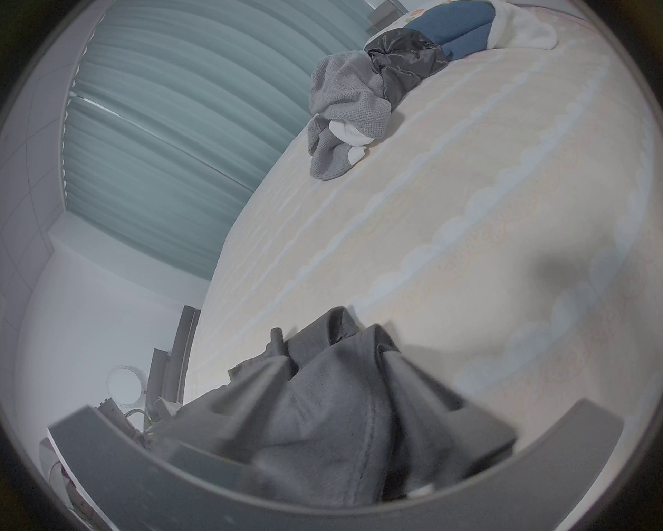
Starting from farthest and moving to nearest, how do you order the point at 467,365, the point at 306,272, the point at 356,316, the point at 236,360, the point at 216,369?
the point at 216,369 > the point at 236,360 > the point at 306,272 > the point at 356,316 > the point at 467,365

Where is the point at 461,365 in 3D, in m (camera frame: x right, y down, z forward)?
(0.065, 0.050, 0.070)

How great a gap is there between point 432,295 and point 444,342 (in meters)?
0.028

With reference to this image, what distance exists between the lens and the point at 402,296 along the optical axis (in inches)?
4.39

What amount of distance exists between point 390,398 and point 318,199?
0.256 m

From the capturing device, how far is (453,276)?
9.1cm

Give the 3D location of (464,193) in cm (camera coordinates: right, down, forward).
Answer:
(9.2, -5.0, 10.0)

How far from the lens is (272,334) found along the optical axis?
0.570ft

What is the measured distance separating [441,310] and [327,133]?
1.006 feet

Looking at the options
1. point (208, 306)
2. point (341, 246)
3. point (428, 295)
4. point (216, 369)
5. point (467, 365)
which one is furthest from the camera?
point (208, 306)

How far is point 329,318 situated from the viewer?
0.134 m

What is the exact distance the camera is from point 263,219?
49.6 cm

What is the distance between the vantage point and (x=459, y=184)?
0.105 m

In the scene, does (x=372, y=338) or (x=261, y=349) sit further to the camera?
(x=261, y=349)

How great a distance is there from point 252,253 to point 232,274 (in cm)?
16.8

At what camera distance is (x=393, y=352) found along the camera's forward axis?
9.5 centimetres

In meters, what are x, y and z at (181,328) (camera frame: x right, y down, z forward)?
(-1.843, 0.766, 1.731)

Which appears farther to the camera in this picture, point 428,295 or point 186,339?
point 186,339

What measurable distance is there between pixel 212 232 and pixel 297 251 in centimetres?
194.4

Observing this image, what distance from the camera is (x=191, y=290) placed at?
2.039 metres

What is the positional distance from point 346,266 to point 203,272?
2.657m

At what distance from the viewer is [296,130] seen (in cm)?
113.3

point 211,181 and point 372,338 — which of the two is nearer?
point 372,338
